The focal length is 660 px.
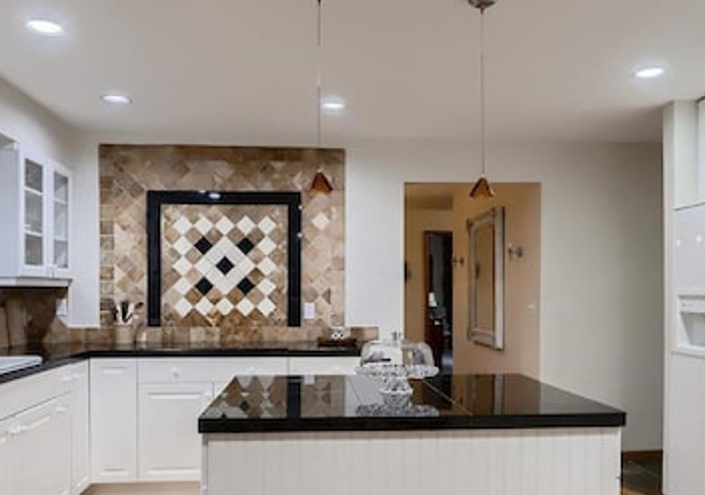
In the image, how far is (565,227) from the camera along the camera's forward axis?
4.70 metres

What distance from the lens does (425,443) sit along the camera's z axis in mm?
1782

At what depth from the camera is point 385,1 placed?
2.58 metres

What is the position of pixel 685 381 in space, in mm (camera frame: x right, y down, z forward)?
(1788, 720, 3440)

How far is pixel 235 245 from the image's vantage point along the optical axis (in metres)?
4.63

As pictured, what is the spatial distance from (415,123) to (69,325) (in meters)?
2.66

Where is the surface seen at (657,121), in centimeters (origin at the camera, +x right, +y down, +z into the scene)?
(189, -76, 414)

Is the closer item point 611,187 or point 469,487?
point 469,487

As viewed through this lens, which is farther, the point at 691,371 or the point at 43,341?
the point at 43,341

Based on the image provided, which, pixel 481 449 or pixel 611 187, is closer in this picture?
pixel 481 449

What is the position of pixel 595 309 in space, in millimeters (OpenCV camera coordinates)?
(1738, 449, 4654)

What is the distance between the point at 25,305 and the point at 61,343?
329 millimetres

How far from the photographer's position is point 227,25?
9.24 ft

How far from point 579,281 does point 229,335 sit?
2494 mm

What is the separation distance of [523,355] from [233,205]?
8.01 feet

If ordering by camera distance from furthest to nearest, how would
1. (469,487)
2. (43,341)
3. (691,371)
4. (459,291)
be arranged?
(459,291) → (43,341) → (691,371) → (469,487)

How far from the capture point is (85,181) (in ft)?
15.1

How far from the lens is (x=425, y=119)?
421 cm

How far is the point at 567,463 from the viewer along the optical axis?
70.7 inches

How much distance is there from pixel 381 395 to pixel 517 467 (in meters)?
0.51

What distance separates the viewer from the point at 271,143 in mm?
4682

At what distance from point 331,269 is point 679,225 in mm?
2222

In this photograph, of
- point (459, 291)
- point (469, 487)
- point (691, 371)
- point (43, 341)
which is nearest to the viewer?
point (469, 487)
